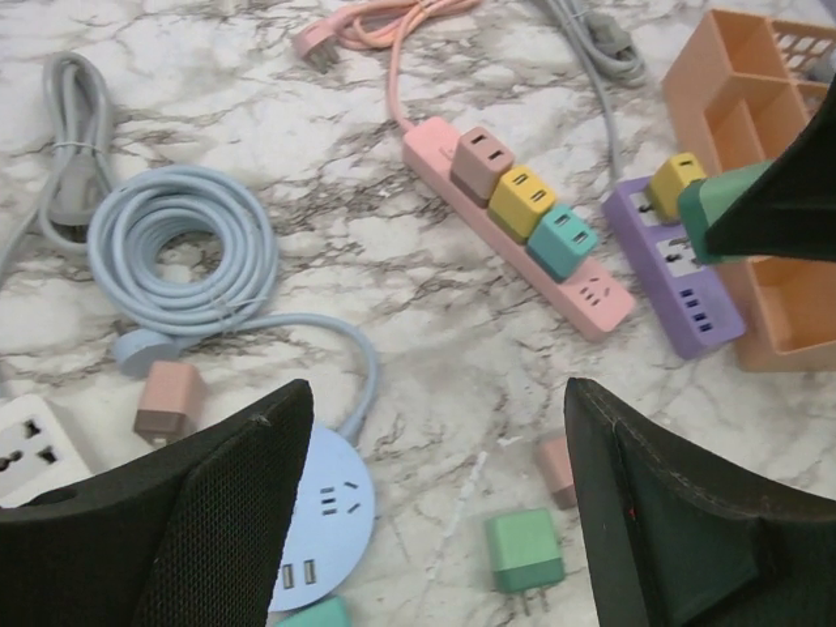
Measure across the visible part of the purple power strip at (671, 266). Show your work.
Actual size ≈ 15.8 cm
Edge pixels: (627, 182), (715, 348)
Apparent size = √((715 - 627)² + (348 - 182)²) = 188 px
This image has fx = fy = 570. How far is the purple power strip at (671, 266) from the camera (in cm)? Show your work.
Distance from the camera = focal length × actual size / apparent size = 570 × 15.8 / 188 = 47.9 cm
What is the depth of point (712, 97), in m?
0.514
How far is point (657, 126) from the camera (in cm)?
56.8
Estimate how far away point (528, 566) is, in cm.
34.7
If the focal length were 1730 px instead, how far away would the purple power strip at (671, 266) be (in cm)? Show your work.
Distance from the camera = focal length × actual size / apparent size = 1730 × 15.8 / 188 = 145.4 cm
